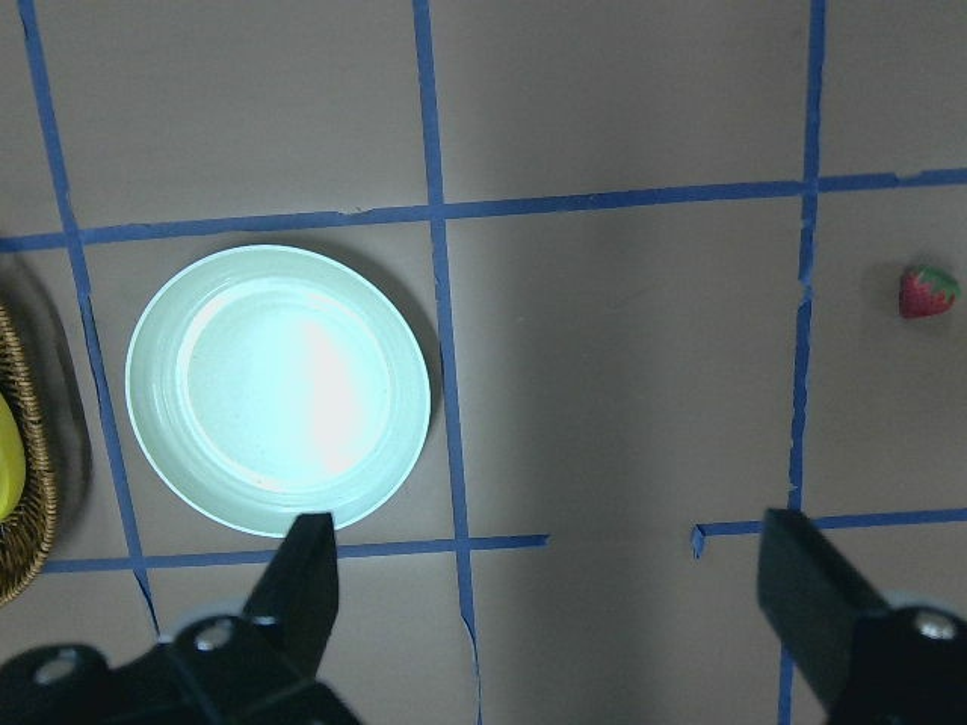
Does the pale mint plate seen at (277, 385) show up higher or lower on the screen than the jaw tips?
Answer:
higher
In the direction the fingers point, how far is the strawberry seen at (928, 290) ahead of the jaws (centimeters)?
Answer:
29.7 centimeters
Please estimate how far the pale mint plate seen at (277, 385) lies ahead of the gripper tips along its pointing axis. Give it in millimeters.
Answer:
309 millimeters
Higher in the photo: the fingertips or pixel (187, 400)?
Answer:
pixel (187, 400)
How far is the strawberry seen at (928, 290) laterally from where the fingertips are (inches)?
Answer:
right: 9.9 inches
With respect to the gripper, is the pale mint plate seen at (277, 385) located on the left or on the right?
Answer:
left
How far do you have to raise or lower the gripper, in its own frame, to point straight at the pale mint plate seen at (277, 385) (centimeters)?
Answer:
down: 4.4 centimeters
